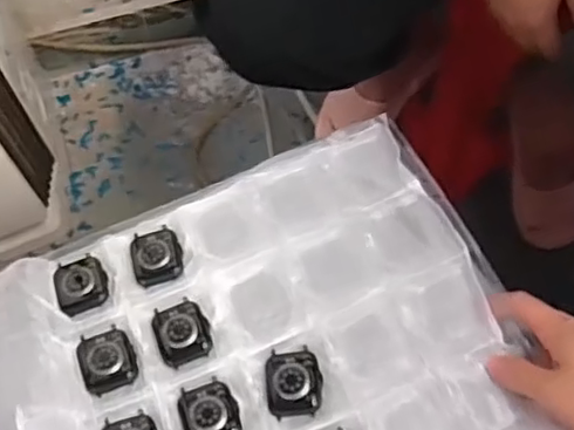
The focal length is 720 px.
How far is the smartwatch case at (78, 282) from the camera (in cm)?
54.1
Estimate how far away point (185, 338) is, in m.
0.513
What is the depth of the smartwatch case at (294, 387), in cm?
49.3
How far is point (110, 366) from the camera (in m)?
0.499
